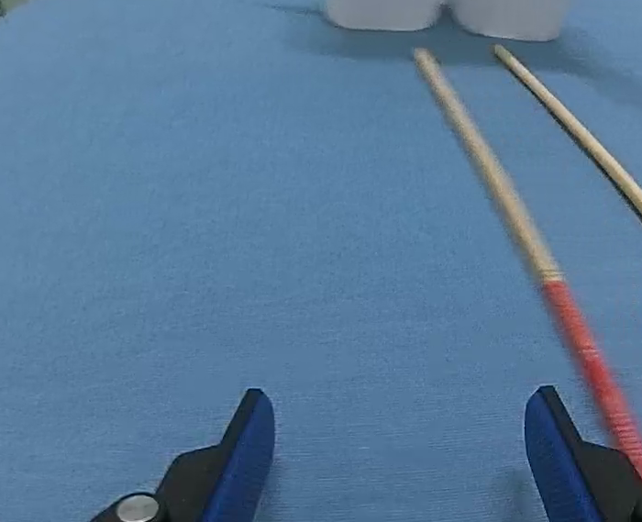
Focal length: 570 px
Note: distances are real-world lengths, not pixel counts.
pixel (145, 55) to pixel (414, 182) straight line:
166 mm
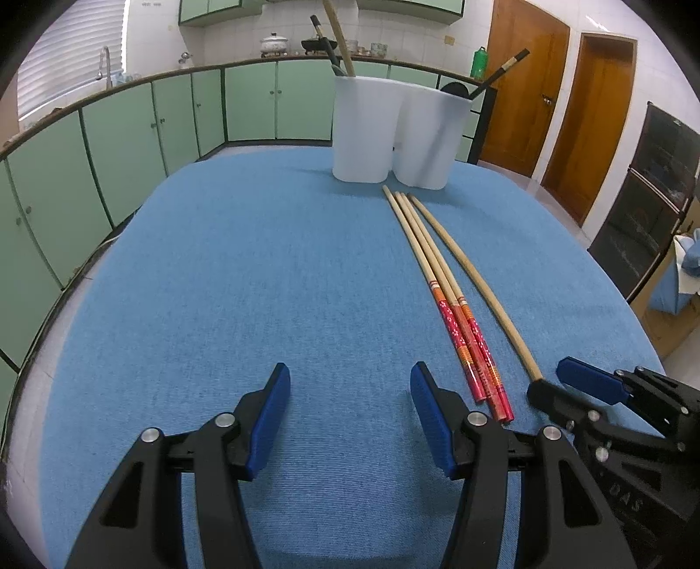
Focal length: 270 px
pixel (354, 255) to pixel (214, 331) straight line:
111 mm
